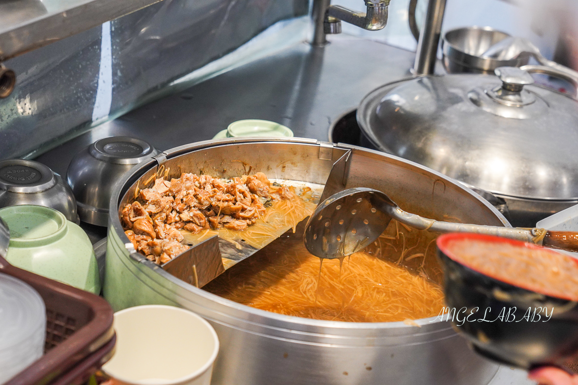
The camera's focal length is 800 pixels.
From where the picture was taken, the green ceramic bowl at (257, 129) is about 1.260m away.
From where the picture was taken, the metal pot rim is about 0.814m away.
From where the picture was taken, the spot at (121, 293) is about 0.896m away.
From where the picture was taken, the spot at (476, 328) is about 0.747m away.
